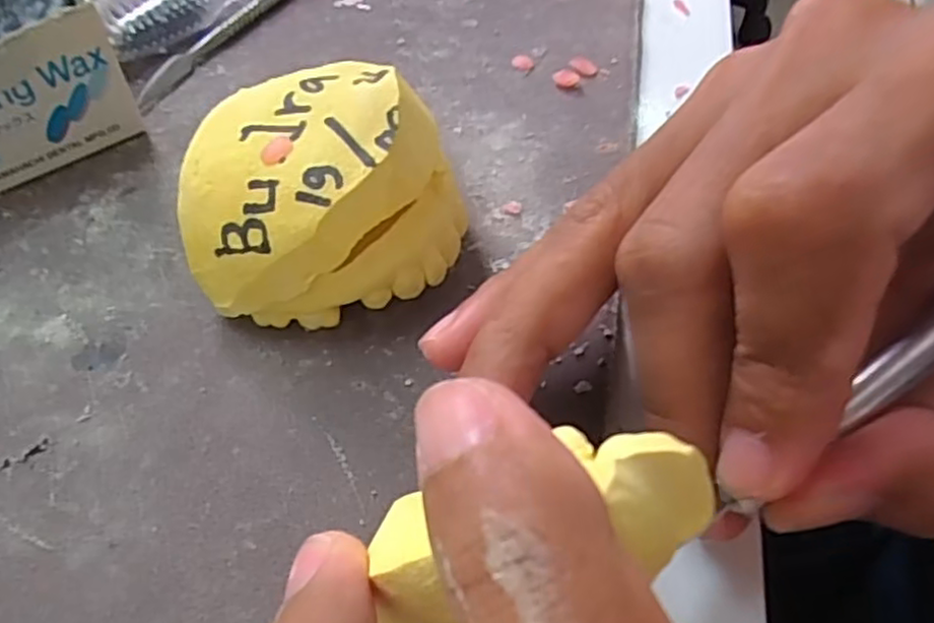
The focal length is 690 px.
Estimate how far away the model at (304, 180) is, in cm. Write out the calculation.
Opposite edges: (176, 202), (465, 204)
Real size ≈ 6.4 cm
Apparent size = √((465 - 176)² + (204 - 202)²) = 289 px
Distance from the camera = focal length × real size / apparent size = 690 × 6.4 / 289 = 15.3 cm
